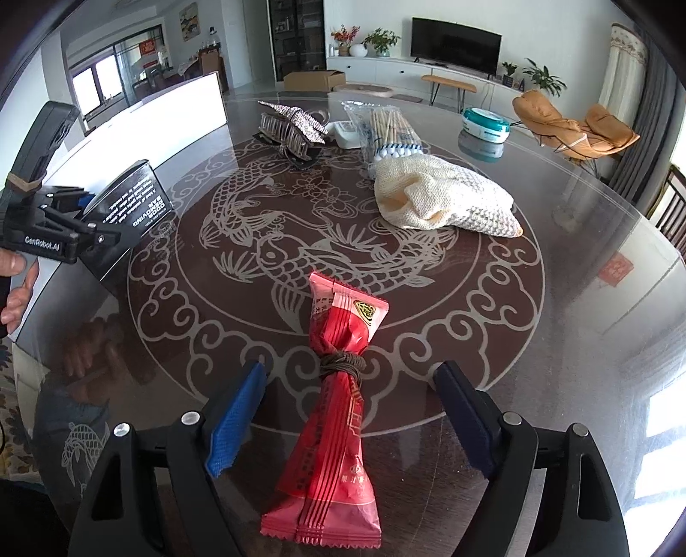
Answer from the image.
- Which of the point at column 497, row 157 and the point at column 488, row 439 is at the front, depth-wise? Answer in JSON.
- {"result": "point at column 488, row 439"}
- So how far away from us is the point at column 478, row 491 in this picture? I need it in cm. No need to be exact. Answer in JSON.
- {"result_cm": 8}
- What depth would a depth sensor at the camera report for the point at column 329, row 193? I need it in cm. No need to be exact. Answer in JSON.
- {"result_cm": 20}
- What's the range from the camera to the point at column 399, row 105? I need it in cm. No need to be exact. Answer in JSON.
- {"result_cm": 36}
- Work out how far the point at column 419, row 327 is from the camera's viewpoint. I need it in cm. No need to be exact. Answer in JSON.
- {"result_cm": 13}
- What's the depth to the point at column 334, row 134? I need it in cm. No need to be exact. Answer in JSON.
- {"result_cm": 25}
